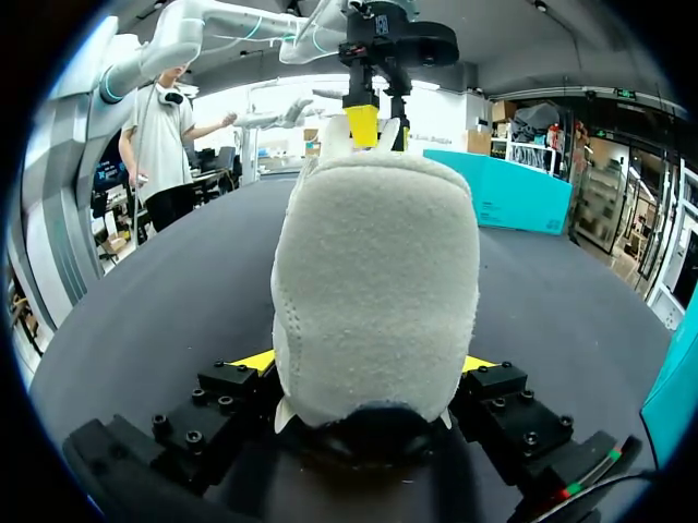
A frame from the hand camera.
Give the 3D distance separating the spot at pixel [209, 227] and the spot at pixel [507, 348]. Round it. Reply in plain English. Measured point to point, the spot at pixel [209, 227] and the spot at pixel [507, 348] are 48 centimetres apart.
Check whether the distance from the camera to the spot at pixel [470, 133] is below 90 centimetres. no
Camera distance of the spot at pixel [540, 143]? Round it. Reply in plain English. The camera is separated from the spot at pixel [540, 143] by 221 centimetres.
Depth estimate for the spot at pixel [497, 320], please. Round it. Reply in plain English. The spot at pixel [497, 320] is at a depth of 17 centimetres.
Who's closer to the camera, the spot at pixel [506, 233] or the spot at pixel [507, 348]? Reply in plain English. Looking at the spot at pixel [506, 233] and the spot at pixel [507, 348], the camera sits closer to the spot at pixel [507, 348].
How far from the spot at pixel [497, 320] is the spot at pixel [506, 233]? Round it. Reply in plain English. As the crow flies, the spot at pixel [506, 233] to the spot at pixel [497, 320] is 29 centimetres.
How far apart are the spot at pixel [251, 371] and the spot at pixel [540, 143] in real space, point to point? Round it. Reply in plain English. Straight-line distance, the spot at pixel [251, 371] to the spot at pixel [540, 143]: 384 centimetres.
